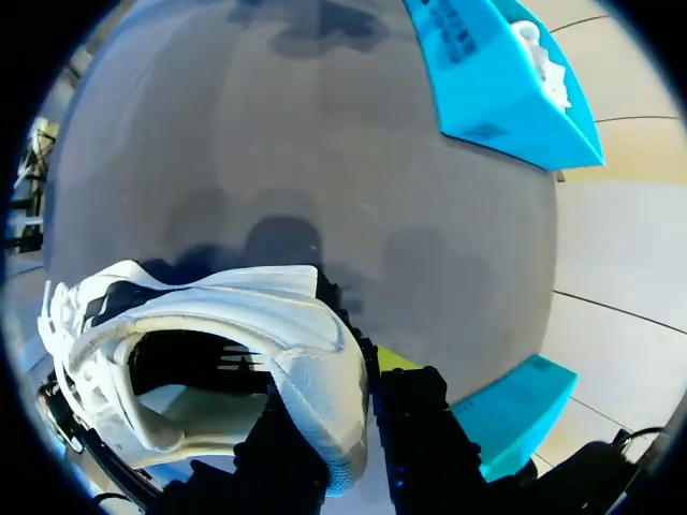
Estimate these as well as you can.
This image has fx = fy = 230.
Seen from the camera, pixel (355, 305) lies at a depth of 224 mm.
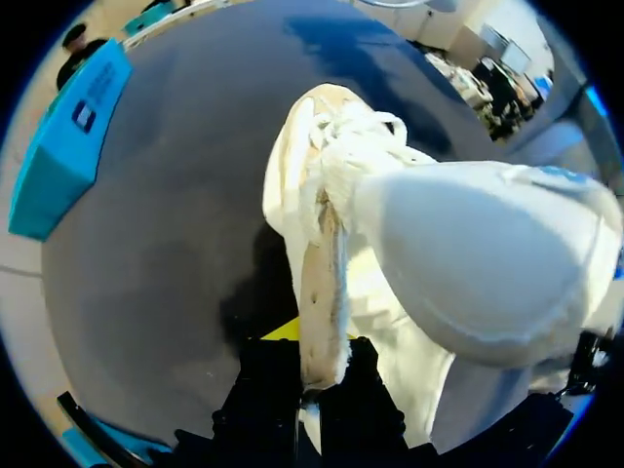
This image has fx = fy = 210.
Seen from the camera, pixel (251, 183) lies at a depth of 183 mm.
